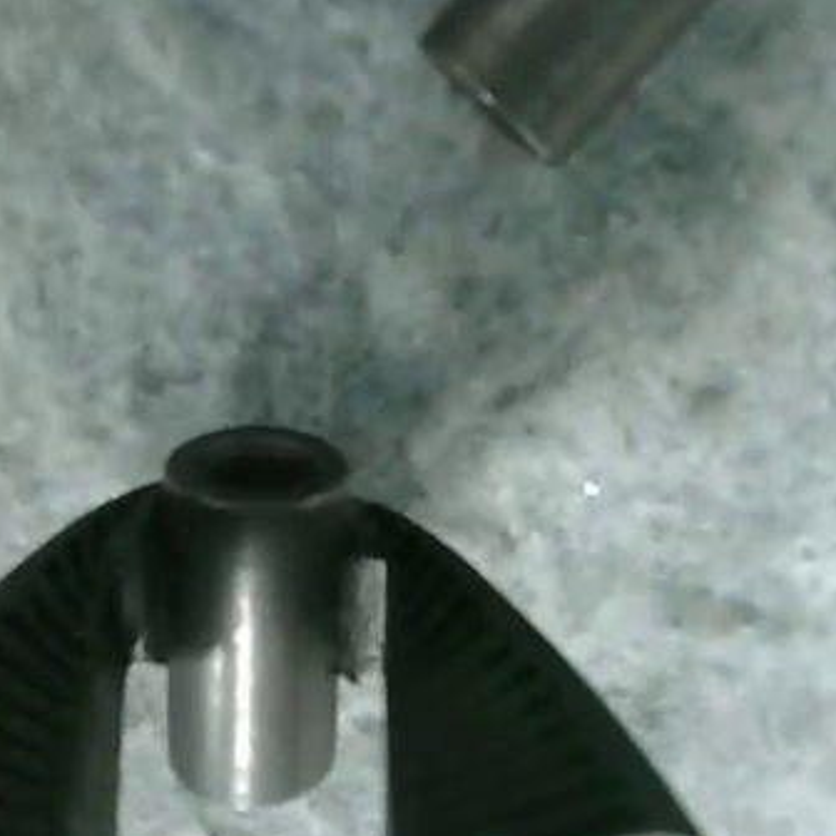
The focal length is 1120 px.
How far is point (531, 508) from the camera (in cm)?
12.8
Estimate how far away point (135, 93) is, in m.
0.112
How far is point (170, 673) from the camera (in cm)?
11.1
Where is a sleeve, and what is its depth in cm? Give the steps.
Position in the image: (245, 690)
Edges: (227, 804), (260, 427)
Size in the image = √((260 − 227)² + (804 − 427)²) = 378 px
True size ≈ 3.7 cm
Depth = focal length × true size ÷ size in the image = 1120 × 3.7 ÷ 378 = 11.0 cm
